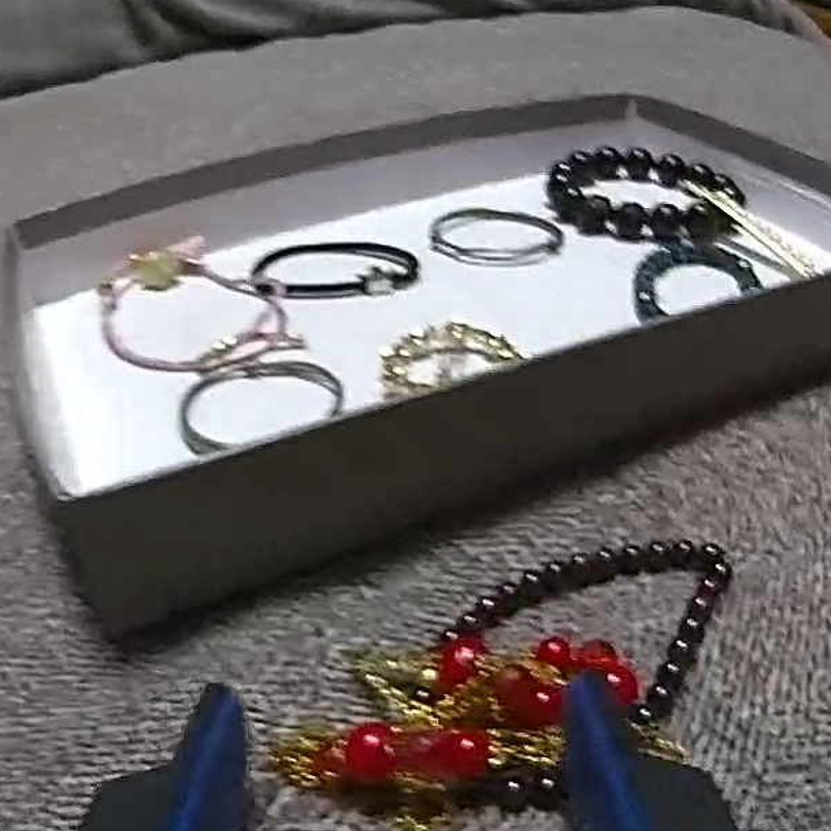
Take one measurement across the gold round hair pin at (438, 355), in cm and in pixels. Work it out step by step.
Actual span ~ 3.8 cm
Endpoints: (379, 375), (499, 336)
Apparent span = sqrt((499 - 379)**2 + (375 - 336)**2) = 126 px
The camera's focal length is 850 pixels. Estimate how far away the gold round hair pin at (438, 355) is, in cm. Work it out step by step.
Depth = focal length * actual span / apparent span = 850 * 3.8 / 126 = 25.6 cm
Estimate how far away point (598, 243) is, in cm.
30.5
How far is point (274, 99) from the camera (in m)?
0.512
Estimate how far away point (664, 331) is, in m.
0.185
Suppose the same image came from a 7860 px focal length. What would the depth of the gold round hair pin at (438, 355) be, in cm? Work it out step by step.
Depth = focal length * actual span / apparent span = 7860 * 3.8 / 126 = 237.0 cm
